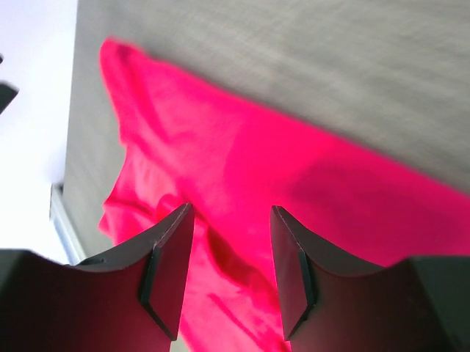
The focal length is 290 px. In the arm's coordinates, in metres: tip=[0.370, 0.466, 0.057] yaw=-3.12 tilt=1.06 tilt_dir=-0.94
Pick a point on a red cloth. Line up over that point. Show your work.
Red cloth: at (208, 148)
Where the gripper would land: (269, 203)
Error right in the image ~ -0.049 m
Error up in the image ~ 0.032 m
Image right, in the arm's axes = (cos(yaw), sin(yaw)) = (cos(-3.12), sin(-3.12)) = (-1.000, -0.022)
Image up, in the arm's axes = (-sin(yaw), cos(yaw)) = (0.022, -1.000)
Move = error right * image right + error up * image up = -0.049 * (-1.000, -0.022) + 0.032 * (0.022, -1.000) = (0.050, -0.031) m
Target = tip + move = (0.370, 0.466) + (0.050, -0.031) = (0.420, 0.435) m
Length of the move = sqrt(0.050**2 + (-0.031)**2) = 0.059 m
Lined up before the move (within 0.02 m)? 0.059 >= 0.02, so no
